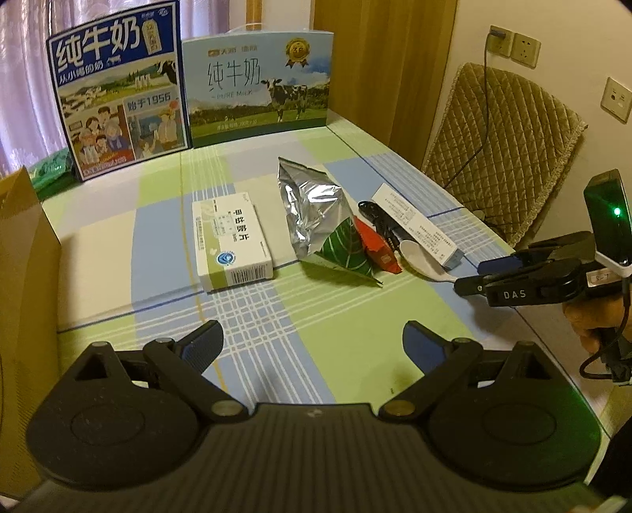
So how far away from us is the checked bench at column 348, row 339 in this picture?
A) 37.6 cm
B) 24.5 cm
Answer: B) 24.5 cm
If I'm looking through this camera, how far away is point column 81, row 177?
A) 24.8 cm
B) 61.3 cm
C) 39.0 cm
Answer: C) 39.0 cm
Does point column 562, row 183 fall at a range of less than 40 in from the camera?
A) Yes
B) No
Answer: A) Yes
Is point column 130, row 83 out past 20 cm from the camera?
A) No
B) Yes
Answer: B) Yes
